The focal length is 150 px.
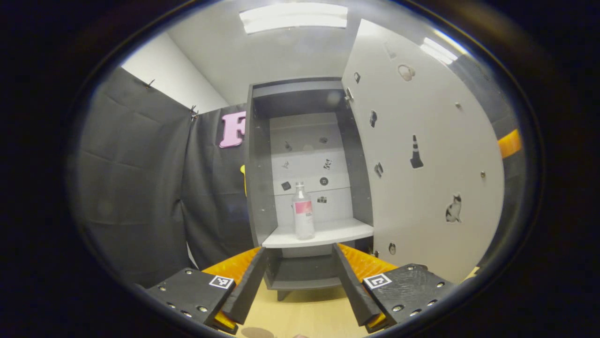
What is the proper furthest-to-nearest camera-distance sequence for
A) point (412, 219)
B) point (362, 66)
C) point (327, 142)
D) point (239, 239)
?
point (239, 239), point (327, 142), point (362, 66), point (412, 219)

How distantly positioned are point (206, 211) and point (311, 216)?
2.748ft

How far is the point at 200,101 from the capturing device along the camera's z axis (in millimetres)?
1719

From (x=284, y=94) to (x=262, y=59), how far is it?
79.45 inches

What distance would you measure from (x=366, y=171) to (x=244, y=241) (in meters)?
0.881

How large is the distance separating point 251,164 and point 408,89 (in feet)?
1.506

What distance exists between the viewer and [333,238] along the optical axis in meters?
0.410

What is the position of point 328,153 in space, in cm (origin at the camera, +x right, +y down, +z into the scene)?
(15.1, -9.9, 74.9)

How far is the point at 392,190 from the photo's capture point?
28.5 centimetres

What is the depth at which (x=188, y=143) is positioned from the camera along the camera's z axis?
103.0 cm

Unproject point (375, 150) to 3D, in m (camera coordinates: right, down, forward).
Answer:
(0.198, -0.060, 0.349)

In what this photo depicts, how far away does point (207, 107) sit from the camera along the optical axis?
191.9 cm

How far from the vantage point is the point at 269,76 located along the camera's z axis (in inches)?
81.23

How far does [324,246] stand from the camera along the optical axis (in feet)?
2.092

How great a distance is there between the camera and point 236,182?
942 millimetres

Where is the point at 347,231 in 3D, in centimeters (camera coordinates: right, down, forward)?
(16.9, 23.8, 46.0)

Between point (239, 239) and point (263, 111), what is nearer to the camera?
point (263, 111)

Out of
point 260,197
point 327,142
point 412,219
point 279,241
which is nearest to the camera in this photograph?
point 412,219

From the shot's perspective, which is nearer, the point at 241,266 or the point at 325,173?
the point at 241,266

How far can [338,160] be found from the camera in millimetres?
736

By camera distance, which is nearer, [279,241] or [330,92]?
[279,241]

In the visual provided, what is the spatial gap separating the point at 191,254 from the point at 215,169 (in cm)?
82.6

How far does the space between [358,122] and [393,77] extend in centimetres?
24.2
